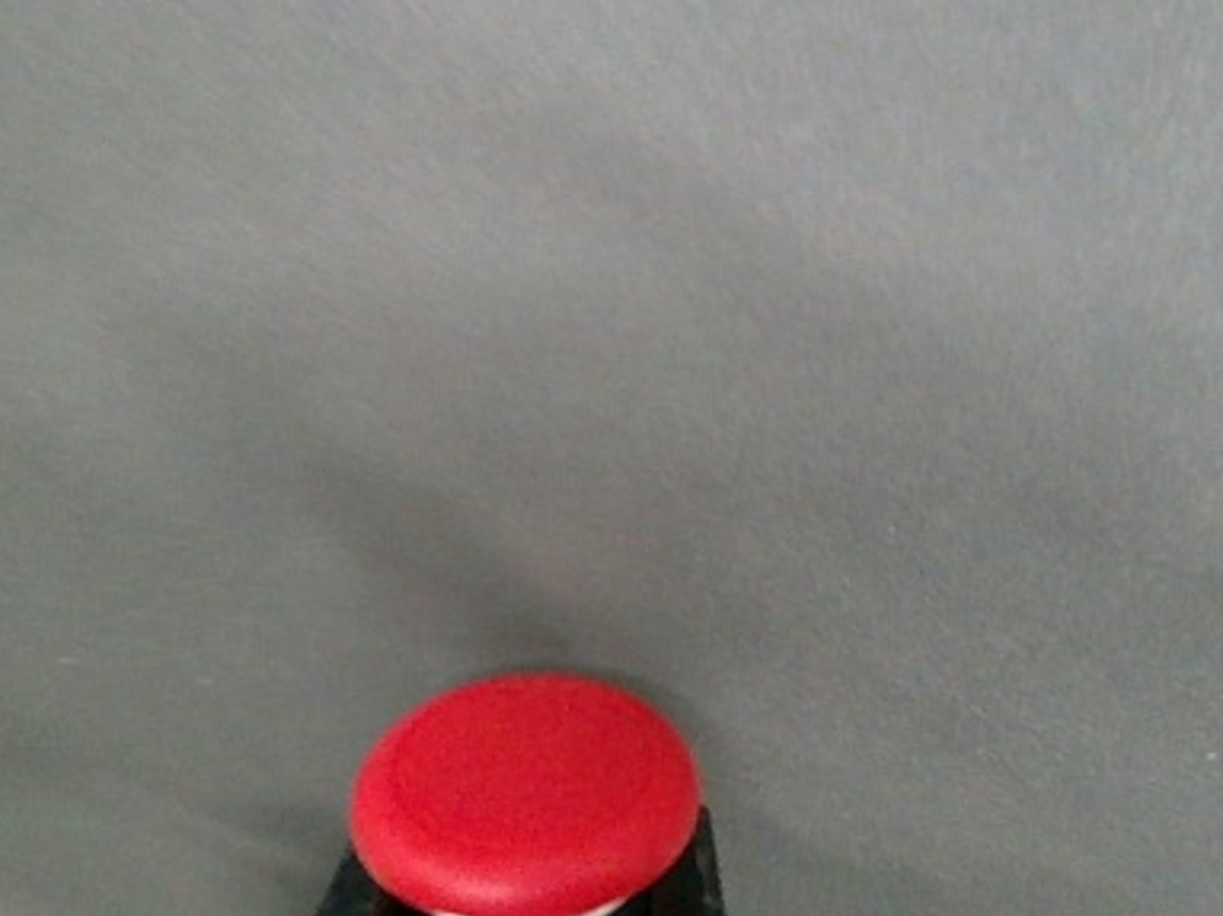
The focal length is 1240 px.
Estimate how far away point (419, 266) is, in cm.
14.4
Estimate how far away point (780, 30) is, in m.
0.132
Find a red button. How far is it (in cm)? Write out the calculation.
Location: (531, 799)
Endpoints: (352, 799), (697, 799)
Apparent size = 697 - 352 = 345 px
True size ~ 3.9 cm
Distance from the camera = focal length * true size / apparent size = 1240 * 3.9 / 345 = 14.0 cm
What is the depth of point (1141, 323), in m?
0.141
